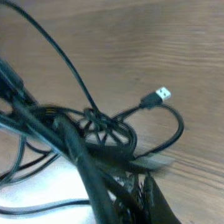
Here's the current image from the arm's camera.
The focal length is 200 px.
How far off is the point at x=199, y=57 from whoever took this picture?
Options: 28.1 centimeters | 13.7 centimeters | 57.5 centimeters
28.1 centimeters
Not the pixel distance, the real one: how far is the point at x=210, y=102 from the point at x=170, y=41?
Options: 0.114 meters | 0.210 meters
0.114 meters
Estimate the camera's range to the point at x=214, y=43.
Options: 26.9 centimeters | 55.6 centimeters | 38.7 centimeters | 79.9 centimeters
26.9 centimeters
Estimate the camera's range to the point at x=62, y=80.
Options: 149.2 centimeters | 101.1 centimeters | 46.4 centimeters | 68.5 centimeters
46.4 centimeters
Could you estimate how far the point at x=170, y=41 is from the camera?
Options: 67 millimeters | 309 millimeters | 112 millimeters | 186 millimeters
309 millimeters
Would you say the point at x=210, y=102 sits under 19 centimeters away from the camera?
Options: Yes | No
No
